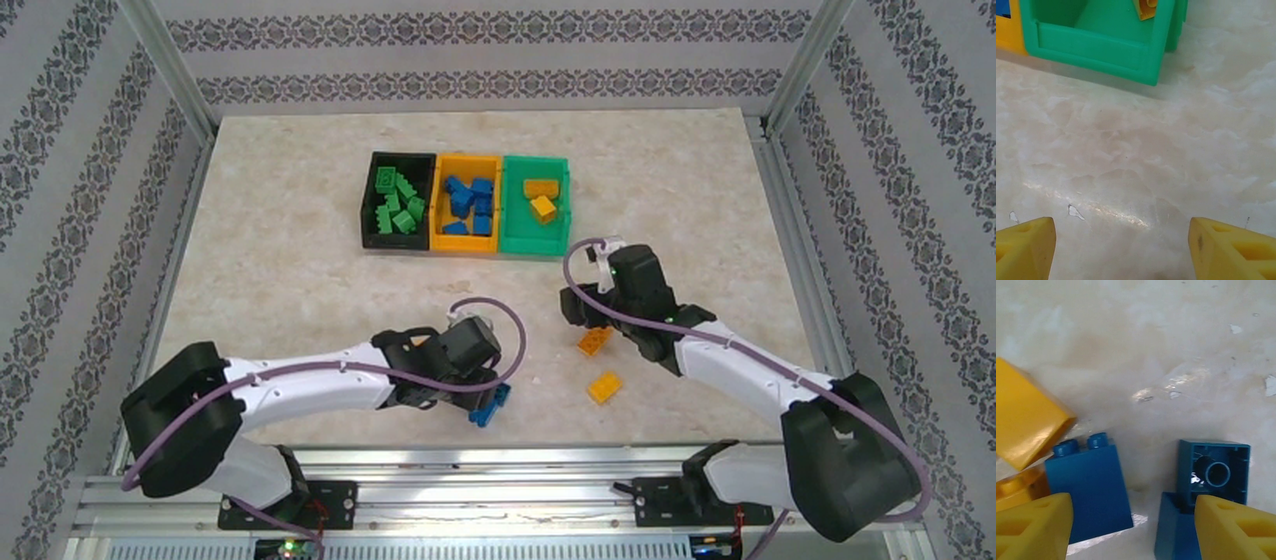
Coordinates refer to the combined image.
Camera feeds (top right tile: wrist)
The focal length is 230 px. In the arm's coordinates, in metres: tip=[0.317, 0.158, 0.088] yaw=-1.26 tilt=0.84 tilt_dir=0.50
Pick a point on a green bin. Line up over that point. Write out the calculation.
Green bin: pixel (1103, 41)
Spot straight below the gripper: (1143, 230)
Gap right in the image ≈ -0.019 m
Gap up in the image ≈ 0.132 m
Image right, in the arm's axes = (cos(yaw), sin(yaw)) = (cos(-1.26), sin(-1.26)) = (0.306, -0.952)
Image up, in the arm's axes = (-sin(yaw), cos(yaw)) = (0.952, 0.306)
Move = gap right · image right + gap up · image up = -0.019 · (0.306, -0.952) + 0.132 · (0.952, 0.306) = (0.120, 0.058) m
New position = tip + move = (0.317, 0.158) + (0.120, 0.058) = (0.437, 0.216) m
Distance to move = √(0.120² + 0.058²) = 0.133 m
Lined up already (within 0.02 m)? 0.133 ≥ 0.02, so no
